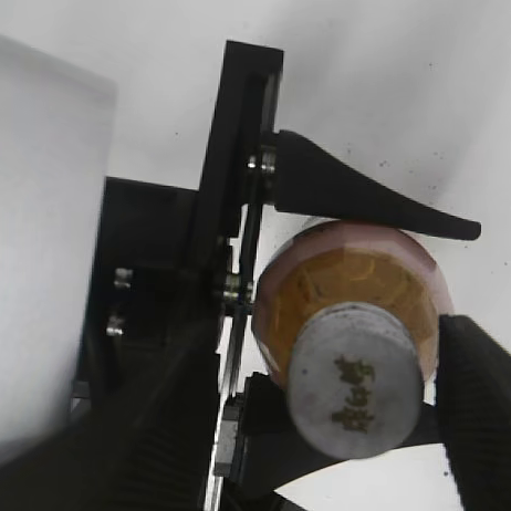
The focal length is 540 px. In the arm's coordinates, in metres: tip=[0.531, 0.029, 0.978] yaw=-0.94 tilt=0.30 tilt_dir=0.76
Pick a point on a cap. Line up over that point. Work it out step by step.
Cap: pixel (355, 382)
Spot straight below the gripper: (329, 358)
Error right in the image: about 0.006 m
Error up in the image: about -0.003 m
Image right, in the arm's axes = (cos(yaw), sin(yaw)) = (cos(-0.94), sin(-0.94)) = (0.590, -0.808)
Image up, in the arm's axes = (-sin(yaw), cos(yaw)) = (0.808, 0.590)
Move = error right * image right + error up * image up = 0.006 * (0.590, -0.808) + (-0.003) * (0.808, 0.590) = (0.001, -0.007) m
Goal = tip + move = (0.531, 0.029) + (0.001, -0.007) = (0.532, 0.022) m
Distance to move = sqrt(0.001^2 + (-0.007)^2) = 0.007 m
Already lined up (within 0.02 m)? 0.007 < 0.02, so yes
